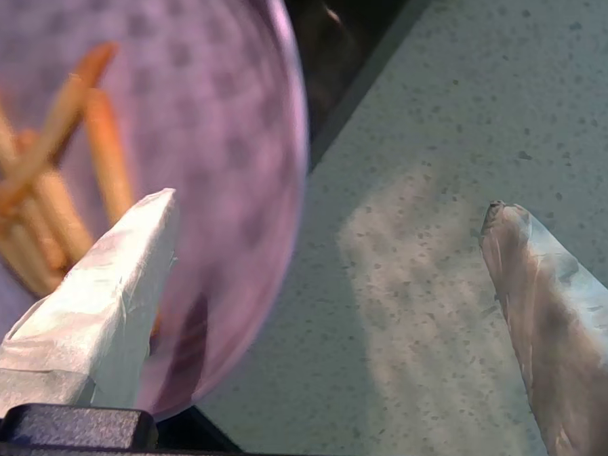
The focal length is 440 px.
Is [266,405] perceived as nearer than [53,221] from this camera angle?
No

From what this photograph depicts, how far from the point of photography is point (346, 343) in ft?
0.77

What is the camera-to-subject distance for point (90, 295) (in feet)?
0.27

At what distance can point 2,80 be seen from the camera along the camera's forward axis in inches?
7.25

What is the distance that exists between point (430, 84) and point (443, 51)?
14 millimetres

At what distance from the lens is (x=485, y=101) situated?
194mm

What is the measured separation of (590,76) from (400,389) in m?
0.17

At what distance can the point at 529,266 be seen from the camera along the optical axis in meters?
0.10

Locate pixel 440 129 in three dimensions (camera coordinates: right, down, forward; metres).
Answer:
(0.062, -0.045, 0.201)

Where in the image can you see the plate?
(194, 90)

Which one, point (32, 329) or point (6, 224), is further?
point (6, 224)

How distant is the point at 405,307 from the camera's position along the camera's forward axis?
0.22m

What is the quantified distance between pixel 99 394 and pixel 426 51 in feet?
0.61

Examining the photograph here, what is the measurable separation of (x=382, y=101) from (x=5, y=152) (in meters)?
0.17

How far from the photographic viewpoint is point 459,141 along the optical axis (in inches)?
7.87

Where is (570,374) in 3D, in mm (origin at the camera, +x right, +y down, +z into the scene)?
(49, 27, 81)

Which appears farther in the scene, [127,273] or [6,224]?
[6,224]

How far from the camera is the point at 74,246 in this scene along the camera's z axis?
0.17 metres
